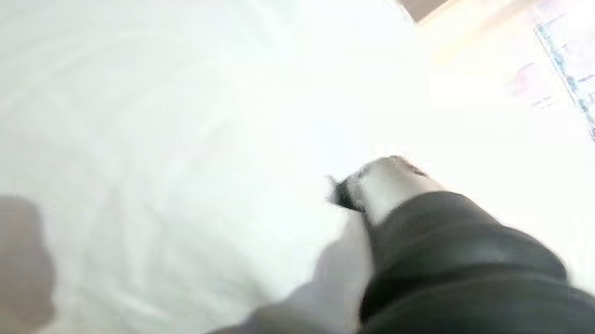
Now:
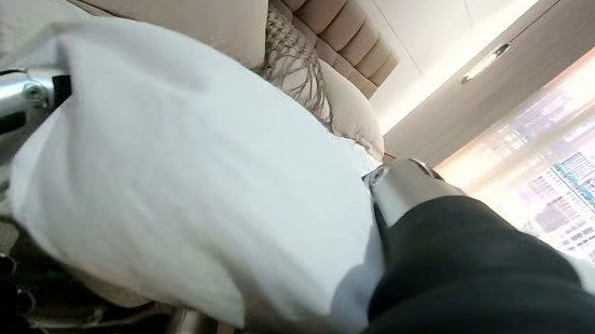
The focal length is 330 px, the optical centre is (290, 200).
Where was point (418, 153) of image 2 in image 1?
[404, 5]
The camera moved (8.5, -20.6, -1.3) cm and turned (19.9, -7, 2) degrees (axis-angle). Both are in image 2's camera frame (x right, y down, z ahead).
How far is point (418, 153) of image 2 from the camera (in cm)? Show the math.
Same point in image 1: (404, 5)
Lens distortion: small
Without the rotation = (404, 5) rotated by (-19.9, 7, -2) degrees = (429, 129)
Parallax in y = 129 - 153 = -24 px
Pixels from centre = 129 - 200 = -71 px
Depth = (focal length * move down - pixels from centre * move ahead) / parallax = (330 * (-20.6) - (-71) * (-1.3)) / (-24) = (-6798 - 92.3) / (-24) = -6890.3 / (-24) = 287.1 cm
